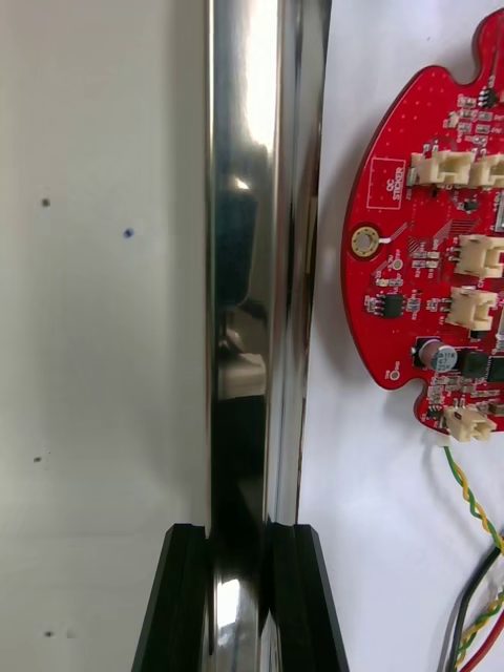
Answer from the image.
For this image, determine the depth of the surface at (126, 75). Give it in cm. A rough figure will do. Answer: Its depth is about 9 centimeters.
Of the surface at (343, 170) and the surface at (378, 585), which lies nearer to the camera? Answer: It looks like the surface at (343, 170) is nearer.
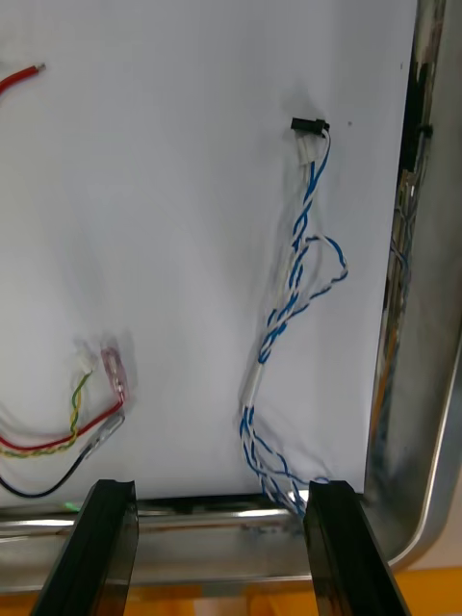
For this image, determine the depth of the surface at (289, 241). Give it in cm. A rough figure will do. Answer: Its depth is about 13 centimeters.
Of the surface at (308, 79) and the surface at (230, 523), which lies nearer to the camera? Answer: It looks like the surface at (308, 79) is nearer.
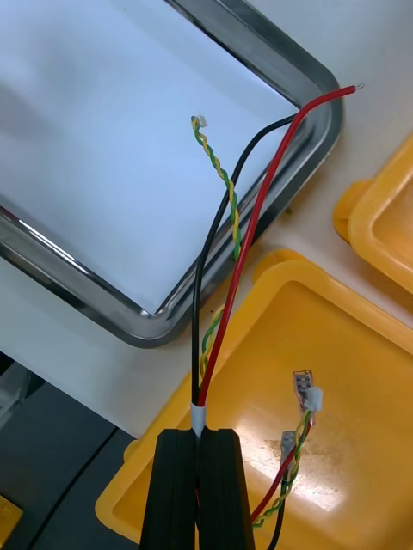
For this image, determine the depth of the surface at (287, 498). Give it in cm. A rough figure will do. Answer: Its depth is about 36 centimeters.
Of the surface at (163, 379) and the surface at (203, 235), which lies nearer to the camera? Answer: It looks like the surface at (203, 235) is nearer.
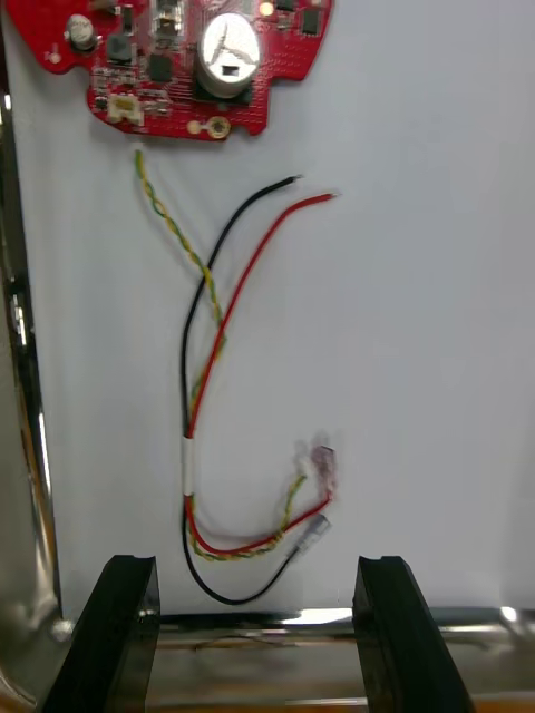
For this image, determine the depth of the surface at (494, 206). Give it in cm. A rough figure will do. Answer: Its depth is about 15 centimeters.
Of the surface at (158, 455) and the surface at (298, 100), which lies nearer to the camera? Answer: It looks like the surface at (298, 100) is nearer.
